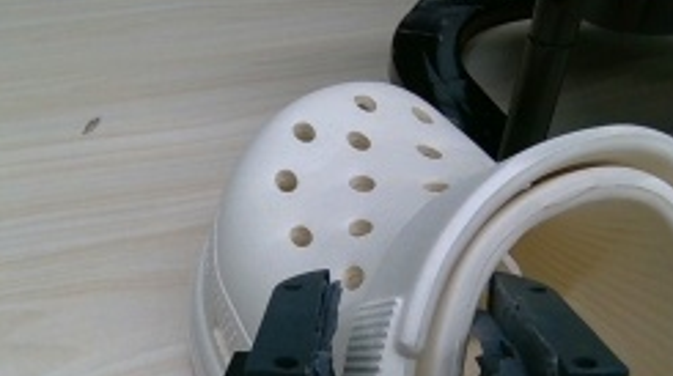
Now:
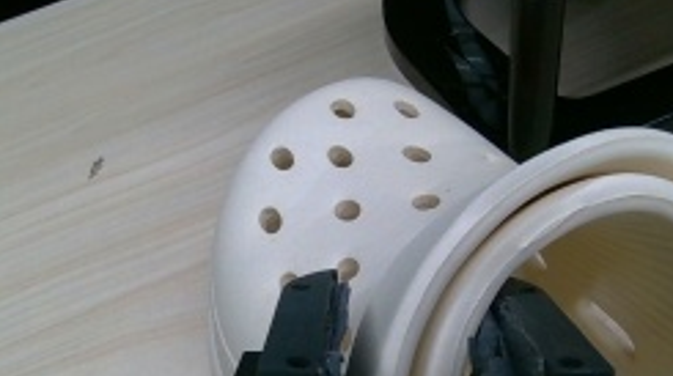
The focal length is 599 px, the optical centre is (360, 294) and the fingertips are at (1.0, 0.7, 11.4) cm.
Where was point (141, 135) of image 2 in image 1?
[142, 106]
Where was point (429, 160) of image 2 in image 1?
[440, 158]
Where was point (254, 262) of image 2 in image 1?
[266, 212]
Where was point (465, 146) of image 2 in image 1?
[470, 154]
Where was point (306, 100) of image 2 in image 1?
[330, 90]
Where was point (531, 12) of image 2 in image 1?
[540, 61]
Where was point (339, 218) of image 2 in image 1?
[353, 188]
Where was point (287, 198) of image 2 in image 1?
[305, 165]
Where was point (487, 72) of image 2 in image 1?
[475, 124]
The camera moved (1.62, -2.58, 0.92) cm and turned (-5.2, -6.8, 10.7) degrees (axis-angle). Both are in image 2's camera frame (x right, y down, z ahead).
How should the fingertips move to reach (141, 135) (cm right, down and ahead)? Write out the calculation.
Same point in image 1: (142, 106)
Lens distortion: small
Corrected for the turn = (142, 106) rotated by (5.2, 6.8, -10.7) degrees = (179, 91)
Shift in y = 91 - 135 = -44 px
Pixels from centre = 91 - 294 = -203 px
Depth = (focal length * move down - pixels from centre * move ahead) / shift = (599 * (-2.58) - (-203) * 0.92) / (-44) = (-1545.42 - (-186.76)) / (-44) = -1358.66 / (-44) = 30.9 cm
Right of the camera = (x - centre x) * depth / focal length = (141 - 360) * 30.9 / 599 = -11.3 cm
Down from the camera = (y - centre y) * depth / focal length = (135 - 294) * 30.9 / 599 = -8.2 cm
Offset = (right, down, depth) - fingertips = (-11.3, -8.2, 30.9) - (1.0, 0.7, 11.4) = (-12.3, -8.9, 19.5) cm
Between the fingers? no
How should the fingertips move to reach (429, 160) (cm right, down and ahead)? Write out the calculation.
Same point in image 1: (440, 158)
Lens distortion: small
Corrected for the turn = (440, 158) rotated by (5.2, 6.8, -10.7) degrees = (483, 76)
Shift in y = 76 - 160 = -84 px
Pixels from centre = 76 - 294 = -218 px
Depth = (focal length * move down - pixels from centre * move ahead) / shift = (599 * (-2.58) - (-218) * 0.92) / (-84) = (-1545.42 - (-200.56)) / (-84) = -1344.86 / (-84) = 16.0 cm
Right of the camera = (x - centre x) * depth / focal length = (429 - 360) * 16.0 / 599 = 1.8 cm
Down from the camera = (y - centre y) * depth / focal length = (160 - 294) * 16.0 / 599 = -3.6 cm
Offset = (right, down, depth) - fingertips = (1.8, -3.6, 16.0) - (1.0, 0.7, 11.4) = (0.8, -4.3, 4.6) cm
Between the fingers? no
